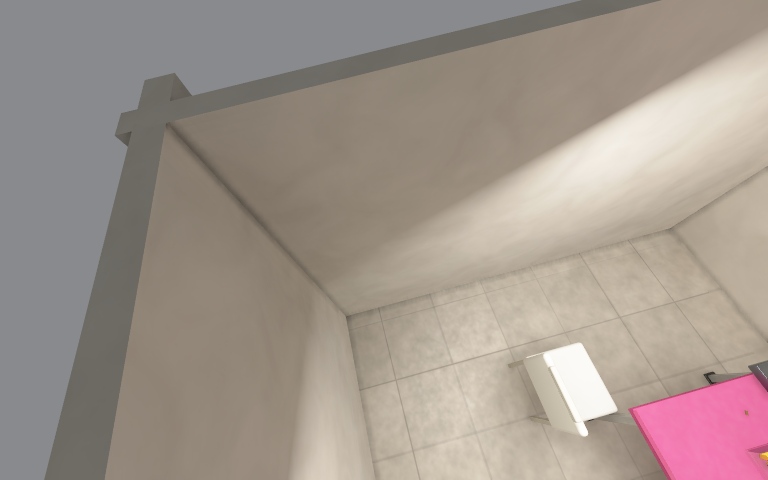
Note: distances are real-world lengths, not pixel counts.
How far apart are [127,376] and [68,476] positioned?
0.14m

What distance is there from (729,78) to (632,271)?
219.8 cm

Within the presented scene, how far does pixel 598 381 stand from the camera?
2090 mm

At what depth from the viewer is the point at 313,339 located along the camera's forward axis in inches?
66.61

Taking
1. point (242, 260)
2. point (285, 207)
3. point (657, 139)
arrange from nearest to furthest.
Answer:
point (242, 260) → point (285, 207) → point (657, 139)

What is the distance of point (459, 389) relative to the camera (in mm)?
2596

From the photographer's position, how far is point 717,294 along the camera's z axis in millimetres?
2755

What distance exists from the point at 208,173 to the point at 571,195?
2012 mm

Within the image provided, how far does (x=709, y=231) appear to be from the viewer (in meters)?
2.75

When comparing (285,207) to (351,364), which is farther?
(351,364)

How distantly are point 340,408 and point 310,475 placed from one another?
2.357 feet

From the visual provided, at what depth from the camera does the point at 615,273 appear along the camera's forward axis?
115.64 inches

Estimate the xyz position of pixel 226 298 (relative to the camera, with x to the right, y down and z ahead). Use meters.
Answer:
(-0.494, 0.183, 0.908)

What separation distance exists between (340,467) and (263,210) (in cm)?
142.4

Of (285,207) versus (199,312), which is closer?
(199,312)

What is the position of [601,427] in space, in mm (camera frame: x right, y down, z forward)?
(1782, 1536, 2374)

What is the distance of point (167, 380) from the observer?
23.97 inches

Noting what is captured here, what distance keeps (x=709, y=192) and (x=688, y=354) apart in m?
1.42

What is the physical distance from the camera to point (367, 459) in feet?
7.42

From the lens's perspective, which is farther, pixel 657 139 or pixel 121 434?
pixel 657 139

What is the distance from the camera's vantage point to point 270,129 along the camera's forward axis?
36.91 inches

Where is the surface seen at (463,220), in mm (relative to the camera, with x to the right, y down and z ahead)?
(495, -121, 1804)

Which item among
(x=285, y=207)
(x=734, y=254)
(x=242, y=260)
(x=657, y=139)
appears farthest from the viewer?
(x=734, y=254)
